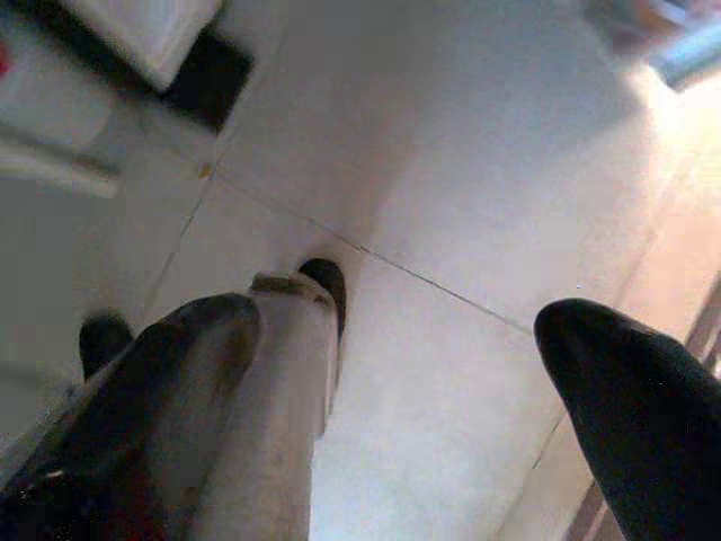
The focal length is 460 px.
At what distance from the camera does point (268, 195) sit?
60.4cm

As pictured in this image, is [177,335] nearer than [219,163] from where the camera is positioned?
Yes

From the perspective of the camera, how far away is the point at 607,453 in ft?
0.260

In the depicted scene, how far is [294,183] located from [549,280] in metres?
0.362

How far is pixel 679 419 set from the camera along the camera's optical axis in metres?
0.064

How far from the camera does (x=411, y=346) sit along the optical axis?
60.0 centimetres

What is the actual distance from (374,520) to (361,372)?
205 mm

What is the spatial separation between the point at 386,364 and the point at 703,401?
1.811 feet

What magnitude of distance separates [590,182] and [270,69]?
44.8 centimetres

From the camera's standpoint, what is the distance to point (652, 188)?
0.595 meters

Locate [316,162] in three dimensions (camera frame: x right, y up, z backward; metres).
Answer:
(-0.057, 0.136, -0.601)

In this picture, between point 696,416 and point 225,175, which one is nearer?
point 696,416

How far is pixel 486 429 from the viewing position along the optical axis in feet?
1.991

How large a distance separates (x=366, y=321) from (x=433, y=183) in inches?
8.02

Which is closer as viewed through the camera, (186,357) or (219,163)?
(186,357)

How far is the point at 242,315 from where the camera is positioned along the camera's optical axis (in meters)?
0.097

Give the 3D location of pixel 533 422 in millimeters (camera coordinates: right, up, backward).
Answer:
(234, -210, -608)

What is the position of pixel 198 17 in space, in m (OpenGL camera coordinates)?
(-0.170, 0.263, -0.478)

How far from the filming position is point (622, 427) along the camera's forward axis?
75 mm

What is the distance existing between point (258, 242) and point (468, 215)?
28.2 cm

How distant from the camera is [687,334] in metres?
0.601
